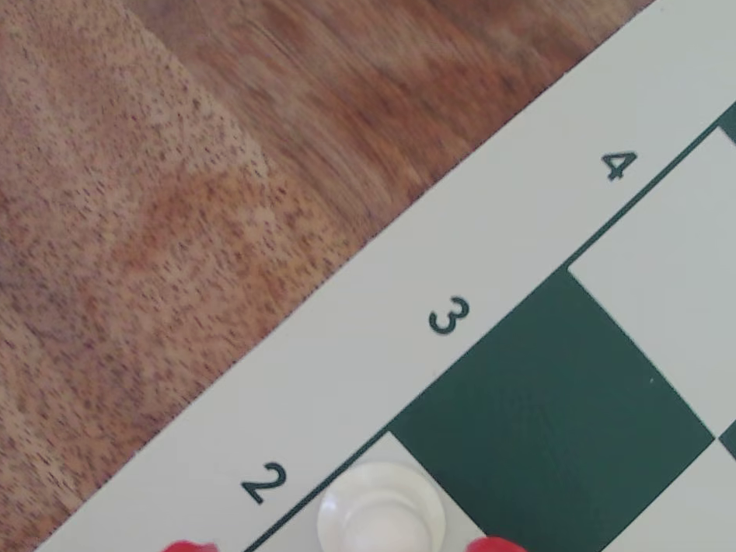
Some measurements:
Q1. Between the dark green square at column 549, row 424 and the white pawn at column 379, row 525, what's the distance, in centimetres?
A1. Around 3.0 cm, point to point.

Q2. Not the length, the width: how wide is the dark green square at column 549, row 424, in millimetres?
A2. It's about 36 mm across.

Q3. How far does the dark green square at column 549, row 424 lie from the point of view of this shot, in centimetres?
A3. 14.2 cm or so.

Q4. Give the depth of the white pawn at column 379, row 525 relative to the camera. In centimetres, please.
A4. Around 13.3 cm.

